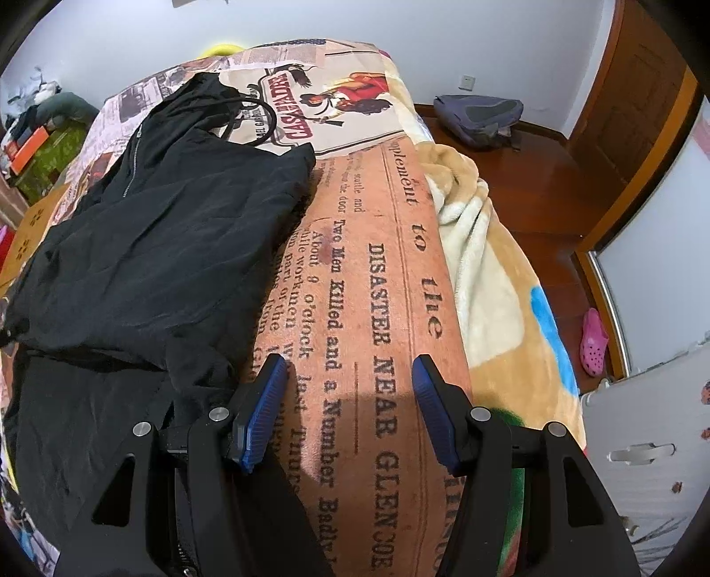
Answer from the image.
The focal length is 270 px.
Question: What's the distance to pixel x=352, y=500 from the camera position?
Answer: About 8.7 cm.

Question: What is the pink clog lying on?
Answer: The pink clog is on the reddish-brown floor, next to the door frame.

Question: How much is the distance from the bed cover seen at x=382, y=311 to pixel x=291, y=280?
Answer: About 5.5 cm.

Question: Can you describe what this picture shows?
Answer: A two-fingered gripper with blue pads reaches over a bed with a newspaper-print cover and a black garment spread on it, in a room with a reddish-brown floor, a dark bag by the wall and a pink clog near a doorway.

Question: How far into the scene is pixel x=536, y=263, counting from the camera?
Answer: About 81.6 cm.

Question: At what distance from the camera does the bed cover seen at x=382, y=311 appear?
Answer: About 13.8 cm.

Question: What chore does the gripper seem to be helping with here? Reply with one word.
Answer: Laundry

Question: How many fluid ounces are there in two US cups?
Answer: Two US cups hold 16 US fluid ounces.

